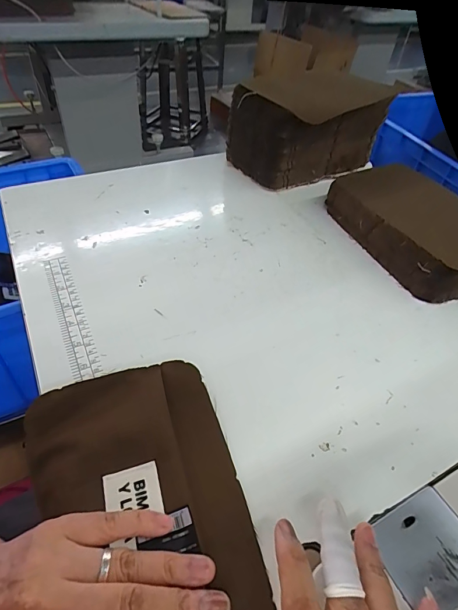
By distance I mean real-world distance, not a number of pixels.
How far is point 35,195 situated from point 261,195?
290mm

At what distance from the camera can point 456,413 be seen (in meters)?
0.30

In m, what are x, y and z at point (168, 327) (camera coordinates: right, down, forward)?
(-0.055, 0.020, 0.343)

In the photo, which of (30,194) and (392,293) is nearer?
(392,293)

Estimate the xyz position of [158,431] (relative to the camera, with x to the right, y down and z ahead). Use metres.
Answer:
(-0.049, 0.088, 0.262)

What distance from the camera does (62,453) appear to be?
0.26 m

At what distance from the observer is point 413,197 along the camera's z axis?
0.44 meters

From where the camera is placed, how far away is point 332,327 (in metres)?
0.36

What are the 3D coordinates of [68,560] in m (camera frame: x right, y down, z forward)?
(-0.084, 0.134, 0.197)

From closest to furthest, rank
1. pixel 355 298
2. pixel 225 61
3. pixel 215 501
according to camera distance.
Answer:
pixel 215 501
pixel 355 298
pixel 225 61

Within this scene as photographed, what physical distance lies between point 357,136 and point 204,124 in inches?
78.46

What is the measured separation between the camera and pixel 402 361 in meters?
0.34

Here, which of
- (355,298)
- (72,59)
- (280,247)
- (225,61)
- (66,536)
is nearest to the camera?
(66,536)

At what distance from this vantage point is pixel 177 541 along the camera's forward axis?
0.23 meters

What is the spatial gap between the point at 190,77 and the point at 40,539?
249.1 cm

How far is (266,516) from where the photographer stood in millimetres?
240

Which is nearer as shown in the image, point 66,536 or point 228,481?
point 66,536

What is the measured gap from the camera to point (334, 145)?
0.51 metres

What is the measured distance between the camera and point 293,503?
0.25 metres

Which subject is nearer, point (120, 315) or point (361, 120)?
point (120, 315)

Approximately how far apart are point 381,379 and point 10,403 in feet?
1.61

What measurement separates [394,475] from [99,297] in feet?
0.94

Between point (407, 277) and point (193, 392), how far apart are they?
10.39 inches
